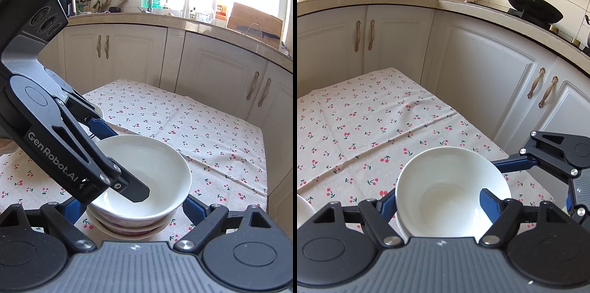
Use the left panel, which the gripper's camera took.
Is the plain white bowl at (x=141, y=163) more than 30 cm from where the picture was taken? (yes/no)
No.
What's the range from the camera to the spot at (x=52, y=24), in cm?
9.6 cm.
Which one's further back, the spot at (x=257, y=145) or the spot at (x=111, y=89)?
The spot at (x=111, y=89).
nearer the camera? the spot at (x=70, y=30) or the spot at (x=150, y=158)
The spot at (x=150, y=158).
Give me the depth of the spot at (x=124, y=181). [cm]
12.0 cm.
What's the distance from my viewpoint to the spot at (x=183, y=79), in cm?
76.5 cm.
Can you estimate how far the spot at (x=150, y=158) is from the plain white bowl at (x=141, y=163), in cm?
1.1 cm.
